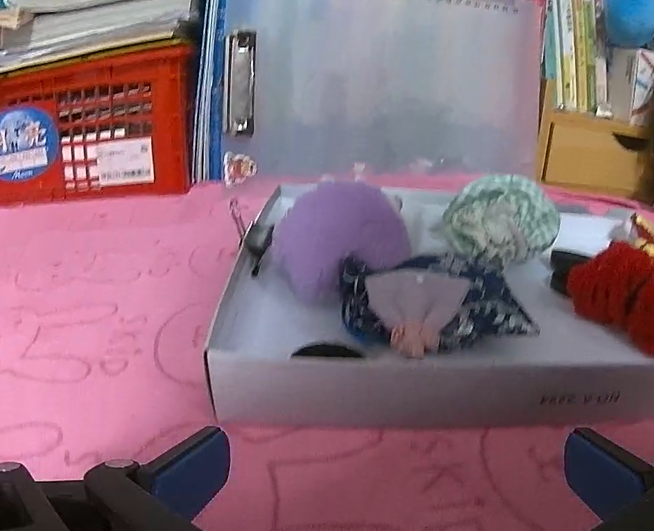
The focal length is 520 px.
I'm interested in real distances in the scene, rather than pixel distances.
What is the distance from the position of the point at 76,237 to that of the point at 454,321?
31.8 cm

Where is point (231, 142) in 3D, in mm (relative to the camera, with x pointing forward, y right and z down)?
(470, -90, -115)

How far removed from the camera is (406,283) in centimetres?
23.1

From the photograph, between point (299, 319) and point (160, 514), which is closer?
point (160, 514)

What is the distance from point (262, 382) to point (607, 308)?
0.192 metres

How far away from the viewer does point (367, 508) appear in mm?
165

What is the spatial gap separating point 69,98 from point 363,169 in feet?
1.018

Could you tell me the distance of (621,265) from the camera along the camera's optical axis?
10.05 inches

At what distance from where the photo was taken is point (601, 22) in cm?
52.6

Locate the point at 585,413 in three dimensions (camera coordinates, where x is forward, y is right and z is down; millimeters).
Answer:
(195, 110, 63)

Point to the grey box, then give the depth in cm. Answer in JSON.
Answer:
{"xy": [472, 400], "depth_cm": 19.4}

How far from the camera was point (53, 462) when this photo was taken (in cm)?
17.8

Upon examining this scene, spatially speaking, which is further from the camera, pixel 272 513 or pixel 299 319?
pixel 299 319

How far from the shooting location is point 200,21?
458mm

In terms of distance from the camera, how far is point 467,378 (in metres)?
0.189

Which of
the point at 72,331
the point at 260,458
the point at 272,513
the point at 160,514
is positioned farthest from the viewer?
the point at 72,331

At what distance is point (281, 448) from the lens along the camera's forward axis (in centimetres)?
19.2

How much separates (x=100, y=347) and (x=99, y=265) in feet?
0.358
